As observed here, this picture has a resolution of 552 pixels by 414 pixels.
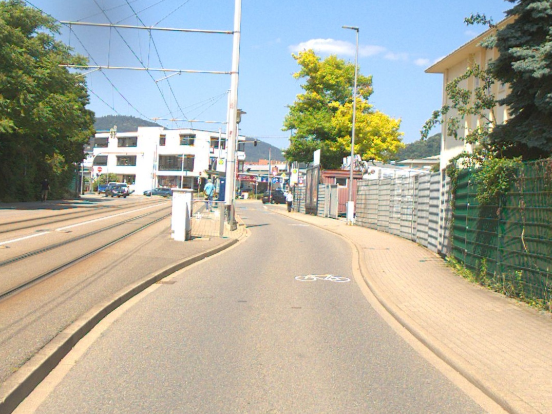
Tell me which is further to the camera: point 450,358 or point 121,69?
point 121,69

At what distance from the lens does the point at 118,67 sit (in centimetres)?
3267

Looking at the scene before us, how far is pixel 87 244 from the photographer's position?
19126 millimetres

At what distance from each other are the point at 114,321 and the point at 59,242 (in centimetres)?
1062

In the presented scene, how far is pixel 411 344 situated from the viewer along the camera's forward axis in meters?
8.41

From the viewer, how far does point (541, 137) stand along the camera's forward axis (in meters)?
15.9

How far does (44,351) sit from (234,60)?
26.5 metres

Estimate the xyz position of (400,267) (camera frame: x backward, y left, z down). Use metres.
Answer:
(-16.49, -2.45, 1.14)

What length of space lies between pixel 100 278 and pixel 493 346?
6.59 m

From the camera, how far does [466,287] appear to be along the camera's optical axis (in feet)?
43.1

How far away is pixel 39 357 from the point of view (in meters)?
6.80

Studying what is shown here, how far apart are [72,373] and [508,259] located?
25.4 feet

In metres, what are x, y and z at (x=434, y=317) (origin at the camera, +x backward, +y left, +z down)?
(-9.93, -1.88, 1.25)

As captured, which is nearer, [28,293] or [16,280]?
[28,293]

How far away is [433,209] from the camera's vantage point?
76.0 feet

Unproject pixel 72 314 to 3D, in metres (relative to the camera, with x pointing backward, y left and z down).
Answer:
(-9.03, 2.24, 1.12)

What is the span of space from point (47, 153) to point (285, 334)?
55611 millimetres

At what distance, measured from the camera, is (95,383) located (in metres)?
6.51

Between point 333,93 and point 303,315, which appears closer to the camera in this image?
point 303,315

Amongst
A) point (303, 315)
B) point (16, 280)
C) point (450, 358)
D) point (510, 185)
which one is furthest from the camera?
point (510, 185)

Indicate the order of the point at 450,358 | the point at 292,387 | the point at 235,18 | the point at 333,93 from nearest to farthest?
the point at 292,387 → the point at 450,358 → the point at 235,18 → the point at 333,93

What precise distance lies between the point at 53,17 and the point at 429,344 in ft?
136

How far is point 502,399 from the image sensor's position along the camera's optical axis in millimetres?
6213
